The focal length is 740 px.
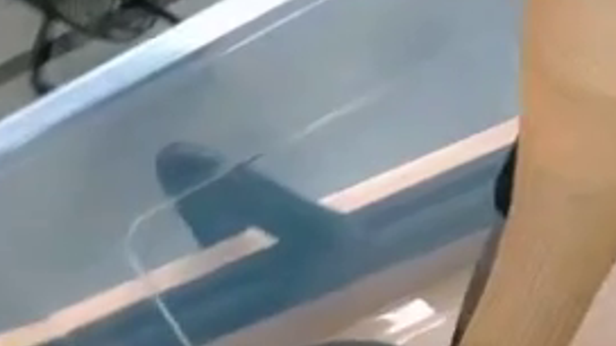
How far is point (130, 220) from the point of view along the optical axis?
234 mm

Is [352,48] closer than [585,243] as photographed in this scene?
No

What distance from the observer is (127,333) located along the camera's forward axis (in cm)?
29.7

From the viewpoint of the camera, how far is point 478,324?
0.635ft

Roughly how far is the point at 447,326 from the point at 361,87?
106 millimetres

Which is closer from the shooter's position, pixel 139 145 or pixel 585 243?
pixel 585 243

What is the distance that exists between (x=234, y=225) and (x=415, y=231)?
0.072m

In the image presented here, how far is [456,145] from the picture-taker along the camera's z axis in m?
0.279

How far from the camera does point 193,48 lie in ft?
0.673

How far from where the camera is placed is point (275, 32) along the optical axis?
0.212 meters

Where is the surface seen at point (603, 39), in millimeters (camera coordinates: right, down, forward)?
(67, -30, 185)

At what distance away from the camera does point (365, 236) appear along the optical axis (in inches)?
11.54

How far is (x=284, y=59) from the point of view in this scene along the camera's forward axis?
0.716ft

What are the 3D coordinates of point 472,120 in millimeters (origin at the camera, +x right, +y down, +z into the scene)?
(56, -17, 270)

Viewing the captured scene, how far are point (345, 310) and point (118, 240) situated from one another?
0.105 meters

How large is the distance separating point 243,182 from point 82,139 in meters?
0.064

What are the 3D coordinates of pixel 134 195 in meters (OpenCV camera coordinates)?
(-0.054, 0.007, 0.226)

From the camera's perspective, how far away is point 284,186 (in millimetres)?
263

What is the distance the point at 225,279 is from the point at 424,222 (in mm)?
81

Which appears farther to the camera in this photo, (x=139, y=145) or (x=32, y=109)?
(x=139, y=145)

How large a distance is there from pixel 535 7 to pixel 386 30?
0.045m
